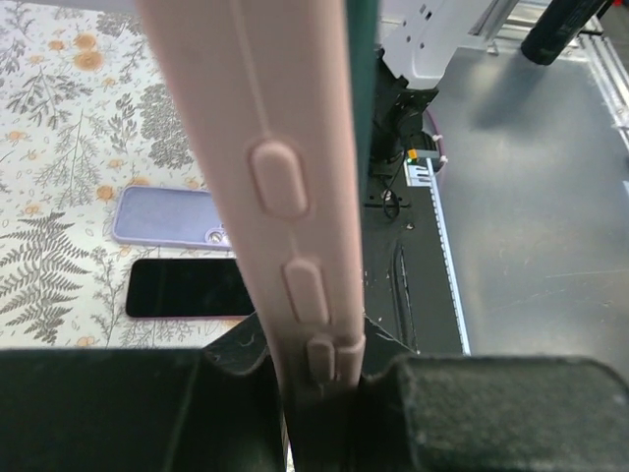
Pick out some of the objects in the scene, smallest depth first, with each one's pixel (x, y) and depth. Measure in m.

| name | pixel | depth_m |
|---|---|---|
| black smartphone | [215, 288] | 0.435 |
| lavender phone case | [144, 215] | 0.463 |

